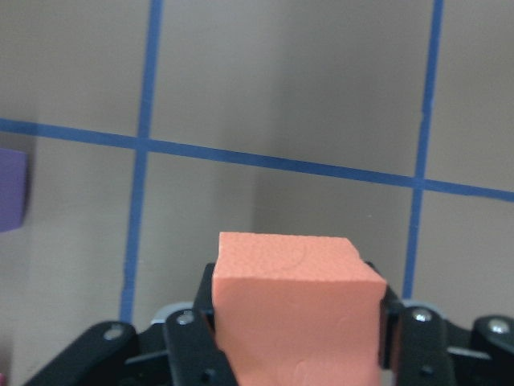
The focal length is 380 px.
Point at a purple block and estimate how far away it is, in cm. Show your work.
Position in the image: (13, 161)
Edges: (13, 150), (13, 228)
Size in the image = 228 - 150 = 78 px
Physical size: about 5.8 cm
Depth = focal length * physical size / size in the image = 380 * 5.8 / 78 = 28.3 cm
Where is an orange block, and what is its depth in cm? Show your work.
Position in the image: (297, 297)
Edges: (214, 307), (379, 315)
Size in the image = sqrt((379 - 214)^2 + (315 - 307)^2) = 165 px
Physical size: about 5.2 cm
Depth = focal length * physical size / size in the image = 380 * 5.2 / 165 = 12.0 cm
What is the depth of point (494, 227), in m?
0.348
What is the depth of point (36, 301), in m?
0.291
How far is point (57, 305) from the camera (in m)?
0.293
